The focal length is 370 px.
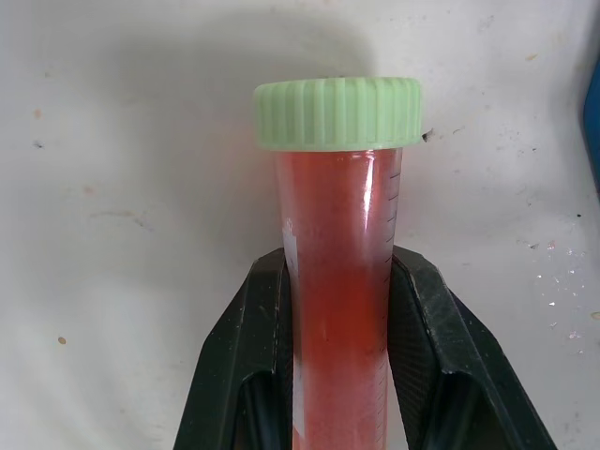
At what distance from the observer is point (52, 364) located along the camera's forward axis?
119 mm

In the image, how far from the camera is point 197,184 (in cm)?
9.6

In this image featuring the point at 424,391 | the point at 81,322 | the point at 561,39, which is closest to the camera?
the point at 424,391

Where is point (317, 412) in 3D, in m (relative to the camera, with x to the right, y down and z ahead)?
(0.004, 0.046, 0.090)

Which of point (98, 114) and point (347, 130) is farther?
point (98, 114)

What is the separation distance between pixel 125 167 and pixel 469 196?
0.090m

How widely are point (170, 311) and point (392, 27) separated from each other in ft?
0.317

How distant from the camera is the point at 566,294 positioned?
0.103 metres

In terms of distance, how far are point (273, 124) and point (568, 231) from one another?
0.085 metres

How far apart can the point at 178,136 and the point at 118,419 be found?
3.93 inches

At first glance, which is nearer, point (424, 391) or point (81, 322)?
point (424, 391)

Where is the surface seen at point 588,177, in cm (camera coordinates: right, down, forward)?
(7.5, -1.2, 9.4)

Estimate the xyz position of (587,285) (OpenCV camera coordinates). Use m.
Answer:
(0.081, 0.017, 0.102)

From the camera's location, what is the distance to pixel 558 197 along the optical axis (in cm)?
9.5

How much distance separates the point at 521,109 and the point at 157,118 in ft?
0.294

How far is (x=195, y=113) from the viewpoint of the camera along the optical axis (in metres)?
0.090

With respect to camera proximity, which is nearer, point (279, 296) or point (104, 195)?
point (279, 296)

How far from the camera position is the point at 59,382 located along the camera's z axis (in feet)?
0.397

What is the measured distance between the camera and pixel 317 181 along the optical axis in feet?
0.233

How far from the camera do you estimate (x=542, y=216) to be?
9.7 centimetres

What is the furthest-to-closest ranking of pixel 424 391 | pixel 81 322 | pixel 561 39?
pixel 81 322
pixel 561 39
pixel 424 391

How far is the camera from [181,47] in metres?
0.086
